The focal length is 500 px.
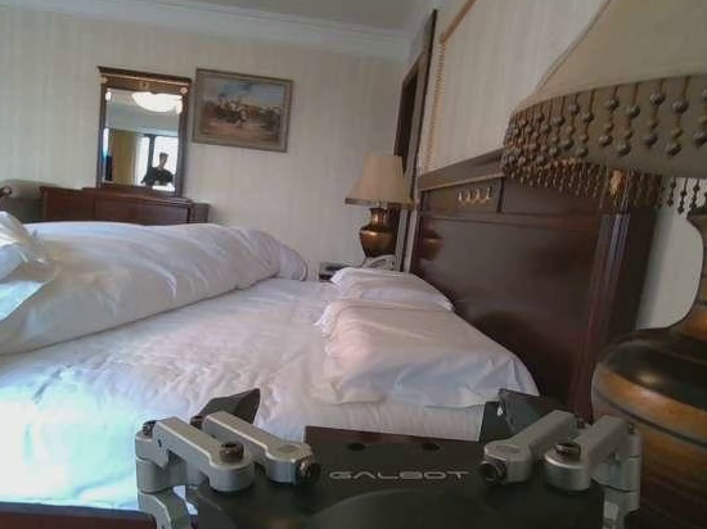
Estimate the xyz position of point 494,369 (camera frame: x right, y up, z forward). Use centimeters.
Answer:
(29.0, -21.6, 102.8)

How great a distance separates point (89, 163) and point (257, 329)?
3.536 m

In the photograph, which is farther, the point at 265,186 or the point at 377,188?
the point at 265,186

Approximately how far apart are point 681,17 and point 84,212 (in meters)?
4.212

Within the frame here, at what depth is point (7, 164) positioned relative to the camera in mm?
4226

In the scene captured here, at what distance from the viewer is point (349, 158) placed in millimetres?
4400

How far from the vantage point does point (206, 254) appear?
183.5 centimetres

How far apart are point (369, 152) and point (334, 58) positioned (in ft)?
2.715

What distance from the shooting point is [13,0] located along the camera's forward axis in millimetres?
4089

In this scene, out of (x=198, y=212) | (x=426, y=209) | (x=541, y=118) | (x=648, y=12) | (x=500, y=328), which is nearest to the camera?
(x=648, y=12)

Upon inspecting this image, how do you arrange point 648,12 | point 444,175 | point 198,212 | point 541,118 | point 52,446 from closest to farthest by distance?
point 648,12 < point 541,118 < point 52,446 < point 444,175 < point 198,212

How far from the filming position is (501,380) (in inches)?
40.30

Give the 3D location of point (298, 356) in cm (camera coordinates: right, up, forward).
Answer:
(-13.6, -23.0, 125.3)

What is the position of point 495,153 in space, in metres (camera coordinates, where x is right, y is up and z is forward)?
(0.446, 0.349, 1.593)

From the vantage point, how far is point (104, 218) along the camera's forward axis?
151.85 inches

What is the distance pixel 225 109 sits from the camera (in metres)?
4.284

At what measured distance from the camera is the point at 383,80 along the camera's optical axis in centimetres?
434.4

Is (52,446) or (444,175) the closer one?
(52,446)

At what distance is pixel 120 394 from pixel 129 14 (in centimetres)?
420.2

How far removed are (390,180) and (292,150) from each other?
1591 mm

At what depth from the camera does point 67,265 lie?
127.7 centimetres

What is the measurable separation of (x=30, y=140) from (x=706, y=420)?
4997mm

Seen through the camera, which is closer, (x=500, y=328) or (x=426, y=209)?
(x=500, y=328)
